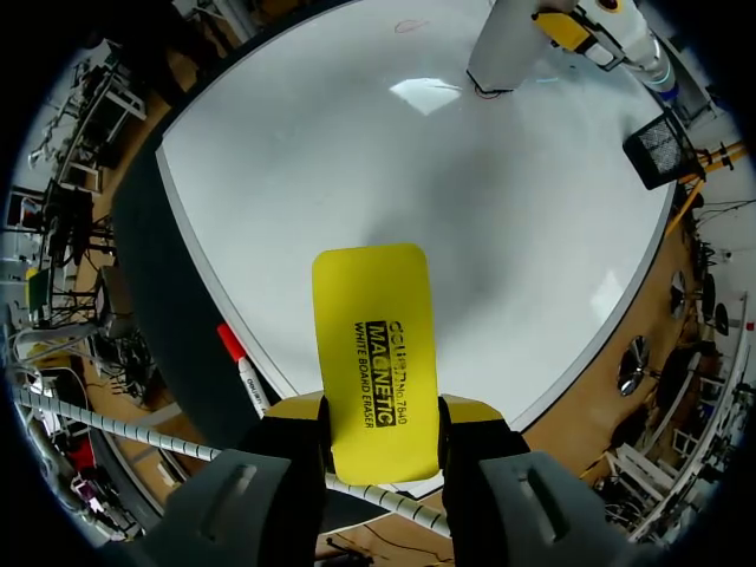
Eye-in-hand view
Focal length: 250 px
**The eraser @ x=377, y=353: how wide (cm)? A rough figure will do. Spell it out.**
Five centimetres.

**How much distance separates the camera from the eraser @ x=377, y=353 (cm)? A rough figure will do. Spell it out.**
Ten centimetres.

